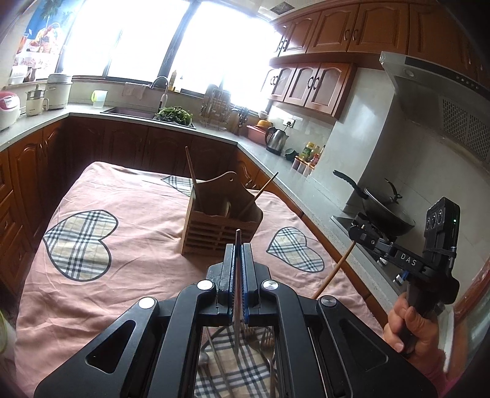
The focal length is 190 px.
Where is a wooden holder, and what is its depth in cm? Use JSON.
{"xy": [206, 234], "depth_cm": 37.9}
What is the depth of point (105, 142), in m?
1.139
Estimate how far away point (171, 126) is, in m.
1.268
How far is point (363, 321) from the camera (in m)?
0.347
